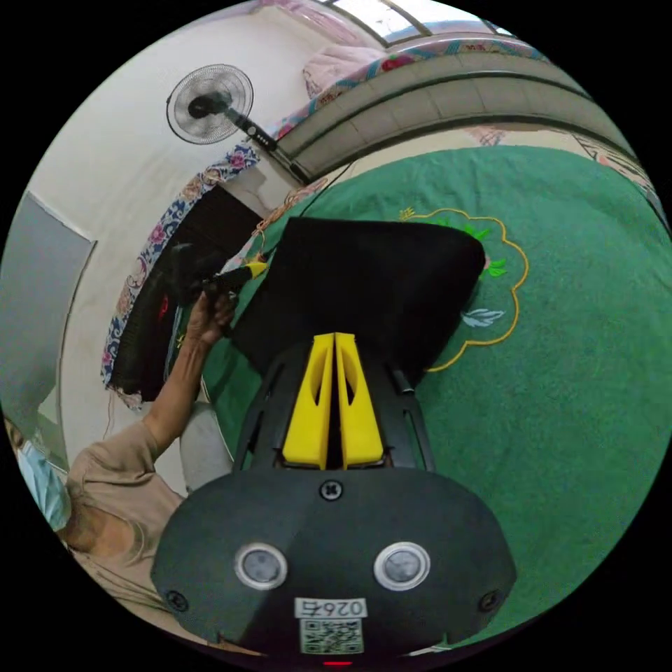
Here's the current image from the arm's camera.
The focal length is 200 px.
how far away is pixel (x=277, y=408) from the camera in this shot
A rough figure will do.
3 inches.
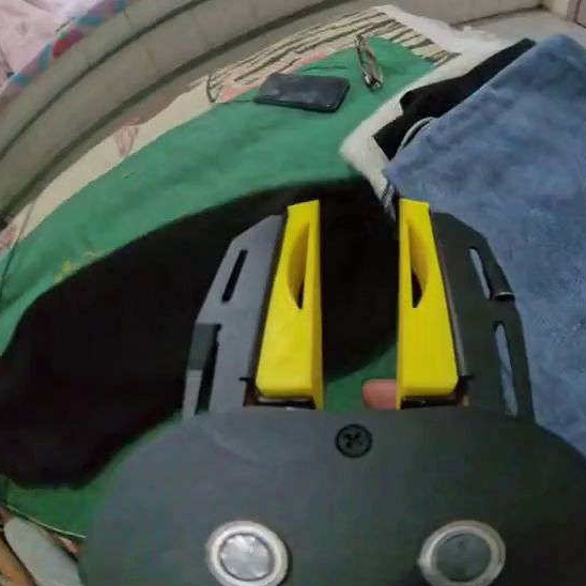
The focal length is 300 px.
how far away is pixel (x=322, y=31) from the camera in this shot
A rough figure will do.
24 inches.
